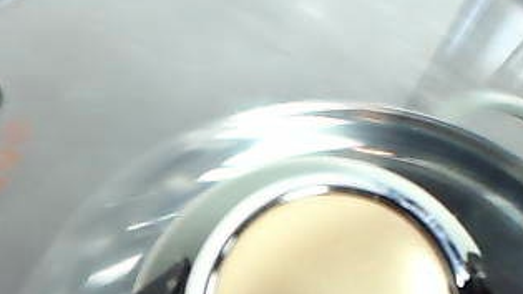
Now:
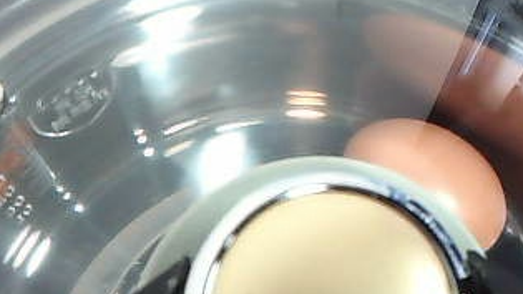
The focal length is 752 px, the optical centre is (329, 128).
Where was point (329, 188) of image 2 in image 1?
moved
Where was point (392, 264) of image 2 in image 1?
moved
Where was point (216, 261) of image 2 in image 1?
moved
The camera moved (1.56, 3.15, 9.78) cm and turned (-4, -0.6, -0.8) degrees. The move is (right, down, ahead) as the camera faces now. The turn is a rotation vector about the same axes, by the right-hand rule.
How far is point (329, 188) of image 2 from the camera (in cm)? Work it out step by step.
Match in image 1: it moved, so can't triangulate
Estimated depth ≈ 12.6 cm
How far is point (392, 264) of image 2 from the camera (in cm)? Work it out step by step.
Match in image 1: it moved, so can't triangulate
Estimated depth ≈ 11.9 cm
